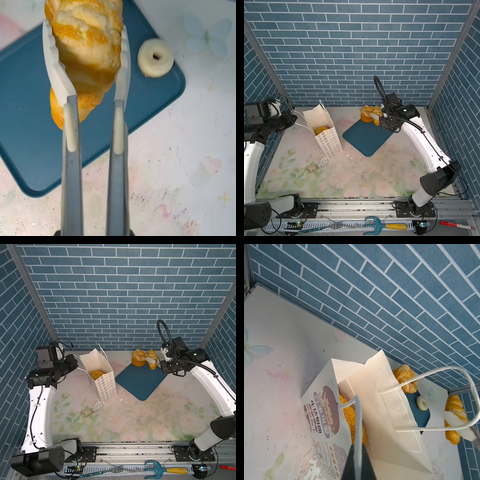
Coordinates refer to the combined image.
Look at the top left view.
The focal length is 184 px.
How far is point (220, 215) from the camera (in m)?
0.365
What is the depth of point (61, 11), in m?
0.143
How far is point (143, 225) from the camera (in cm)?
35.9
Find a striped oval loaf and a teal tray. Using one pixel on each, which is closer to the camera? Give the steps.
Striped oval loaf: at (88, 35), depth ≈ 13.5 cm
Teal tray: at (18, 104), depth ≈ 36.6 cm
Compare the depths: 13.5 < 36.6
Answer: striped oval loaf
